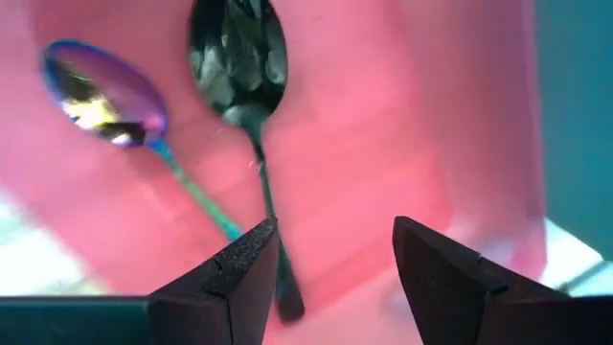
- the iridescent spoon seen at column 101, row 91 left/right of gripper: left
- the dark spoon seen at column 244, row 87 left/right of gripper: left
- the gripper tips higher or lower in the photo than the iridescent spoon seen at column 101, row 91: lower
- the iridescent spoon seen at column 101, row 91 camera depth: 4.7 inches
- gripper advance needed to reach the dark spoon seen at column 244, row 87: 1.9 inches
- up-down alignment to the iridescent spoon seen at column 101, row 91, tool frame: up by 1.8 inches
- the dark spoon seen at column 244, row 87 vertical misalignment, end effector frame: up by 1.8 inches
